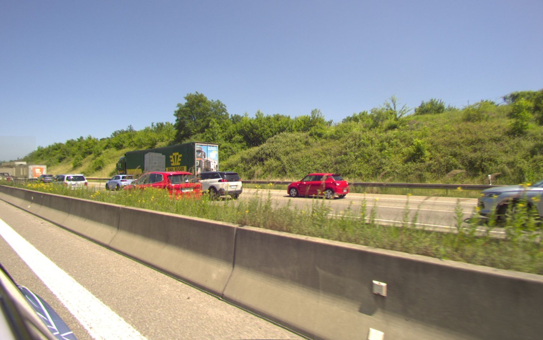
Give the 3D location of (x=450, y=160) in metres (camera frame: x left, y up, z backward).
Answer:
(-13.78, 0.61, -21.19)

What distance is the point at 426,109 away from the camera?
3473cm

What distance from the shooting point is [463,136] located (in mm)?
22609

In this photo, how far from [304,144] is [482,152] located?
691 inches

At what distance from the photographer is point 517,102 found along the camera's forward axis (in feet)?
81.6

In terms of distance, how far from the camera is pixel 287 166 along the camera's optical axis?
30.8m

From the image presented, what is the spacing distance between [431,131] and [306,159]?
12463mm

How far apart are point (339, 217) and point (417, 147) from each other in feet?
54.6

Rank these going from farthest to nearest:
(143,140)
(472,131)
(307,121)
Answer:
(143,140), (307,121), (472,131)

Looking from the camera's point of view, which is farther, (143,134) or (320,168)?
(143,134)

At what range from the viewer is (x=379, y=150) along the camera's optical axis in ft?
85.7

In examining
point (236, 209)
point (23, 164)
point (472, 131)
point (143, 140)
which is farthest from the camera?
point (143, 140)

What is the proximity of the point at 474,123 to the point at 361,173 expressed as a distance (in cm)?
1145

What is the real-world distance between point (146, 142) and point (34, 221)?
63205 mm

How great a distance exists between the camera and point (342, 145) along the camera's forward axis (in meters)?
31.1

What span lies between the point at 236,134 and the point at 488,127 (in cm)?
3120

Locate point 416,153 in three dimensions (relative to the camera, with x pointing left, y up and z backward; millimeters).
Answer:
(-12102, 1226, -22925)

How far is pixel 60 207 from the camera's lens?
861 centimetres

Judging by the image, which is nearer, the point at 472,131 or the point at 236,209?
the point at 236,209

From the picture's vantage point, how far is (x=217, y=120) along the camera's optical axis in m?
53.7

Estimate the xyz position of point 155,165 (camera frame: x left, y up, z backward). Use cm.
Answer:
(1103, 31, -2798)

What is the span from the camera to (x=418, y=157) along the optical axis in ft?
75.0

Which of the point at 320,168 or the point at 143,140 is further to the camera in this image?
the point at 143,140
